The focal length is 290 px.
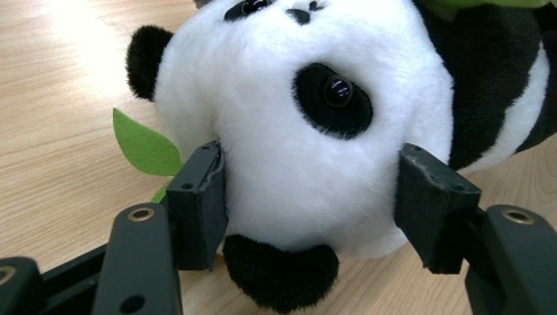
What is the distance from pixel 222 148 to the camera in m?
0.10

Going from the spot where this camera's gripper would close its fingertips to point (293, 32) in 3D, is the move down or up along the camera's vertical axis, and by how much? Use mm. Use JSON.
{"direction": "up", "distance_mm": 44}

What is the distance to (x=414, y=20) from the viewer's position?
4.08 inches

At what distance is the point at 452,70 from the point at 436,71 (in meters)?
0.01

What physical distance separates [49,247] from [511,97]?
20.2 centimetres

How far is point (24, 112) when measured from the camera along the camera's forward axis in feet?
0.54

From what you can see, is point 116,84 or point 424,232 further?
point 116,84

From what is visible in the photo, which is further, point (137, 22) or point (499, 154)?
point (137, 22)

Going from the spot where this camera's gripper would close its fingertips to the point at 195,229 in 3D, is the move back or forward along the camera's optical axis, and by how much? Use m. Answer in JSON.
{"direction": "back", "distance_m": 0.041}

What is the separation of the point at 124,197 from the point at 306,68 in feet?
0.37

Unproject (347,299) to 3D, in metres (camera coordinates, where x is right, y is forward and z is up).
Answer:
(0.033, 0.138, -0.069)

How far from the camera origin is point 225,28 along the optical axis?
0.11 m

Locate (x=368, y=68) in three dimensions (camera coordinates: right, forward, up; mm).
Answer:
(31, 97, 30)

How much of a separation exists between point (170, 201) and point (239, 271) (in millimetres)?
40

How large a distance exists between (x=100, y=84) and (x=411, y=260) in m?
0.22

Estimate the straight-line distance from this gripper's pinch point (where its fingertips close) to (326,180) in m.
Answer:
0.02

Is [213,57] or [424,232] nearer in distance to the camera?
[424,232]

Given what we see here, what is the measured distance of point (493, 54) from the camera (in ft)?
0.35

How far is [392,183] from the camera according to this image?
3.71 inches

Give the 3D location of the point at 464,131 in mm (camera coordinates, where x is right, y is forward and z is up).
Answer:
(75, 115, 10)

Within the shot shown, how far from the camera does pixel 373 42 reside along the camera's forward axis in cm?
9.7

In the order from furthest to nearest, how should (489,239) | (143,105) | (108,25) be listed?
(108,25) > (143,105) > (489,239)

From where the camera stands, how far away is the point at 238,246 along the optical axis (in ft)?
0.33

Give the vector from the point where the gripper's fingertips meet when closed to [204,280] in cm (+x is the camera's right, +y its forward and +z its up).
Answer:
(-4.4, 1.8, -5.4)

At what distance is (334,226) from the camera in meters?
0.10

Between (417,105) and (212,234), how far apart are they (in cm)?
8.2

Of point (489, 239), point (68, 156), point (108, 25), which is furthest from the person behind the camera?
point (108, 25)
